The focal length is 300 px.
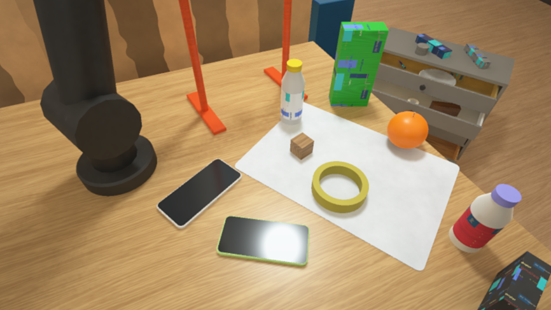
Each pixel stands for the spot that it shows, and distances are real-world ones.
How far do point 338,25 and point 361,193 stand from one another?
1638 millimetres

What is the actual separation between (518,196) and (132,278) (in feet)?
1.792

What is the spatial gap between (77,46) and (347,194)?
0.473m

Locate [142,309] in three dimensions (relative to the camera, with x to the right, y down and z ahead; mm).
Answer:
(-183, 213, 418)

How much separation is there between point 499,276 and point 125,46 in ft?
2.990

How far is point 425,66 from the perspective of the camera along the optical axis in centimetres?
170.3

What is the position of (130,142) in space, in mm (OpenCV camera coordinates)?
(-244, -20, 509)

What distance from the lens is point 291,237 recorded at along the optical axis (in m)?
0.487

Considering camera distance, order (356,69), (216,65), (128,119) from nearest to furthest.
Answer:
1. (128,119)
2. (356,69)
3. (216,65)

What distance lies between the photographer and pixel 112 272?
0.453m

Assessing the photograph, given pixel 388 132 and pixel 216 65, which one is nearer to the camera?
pixel 388 132

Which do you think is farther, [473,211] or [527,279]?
[473,211]

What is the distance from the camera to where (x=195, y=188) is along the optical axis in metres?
0.551

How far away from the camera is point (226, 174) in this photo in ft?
1.885

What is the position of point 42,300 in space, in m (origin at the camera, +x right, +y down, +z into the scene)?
(-0.327, 0.204, 0.424)

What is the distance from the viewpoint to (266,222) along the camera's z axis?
0.505m

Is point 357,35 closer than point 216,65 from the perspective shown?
Yes

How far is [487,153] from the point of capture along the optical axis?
183.2cm

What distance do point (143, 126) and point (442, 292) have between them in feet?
2.092

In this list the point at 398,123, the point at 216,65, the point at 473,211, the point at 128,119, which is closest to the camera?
the point at 473,211

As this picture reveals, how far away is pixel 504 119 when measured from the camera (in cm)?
204.9

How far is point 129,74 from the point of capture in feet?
2.753

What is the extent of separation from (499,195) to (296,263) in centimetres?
29.1
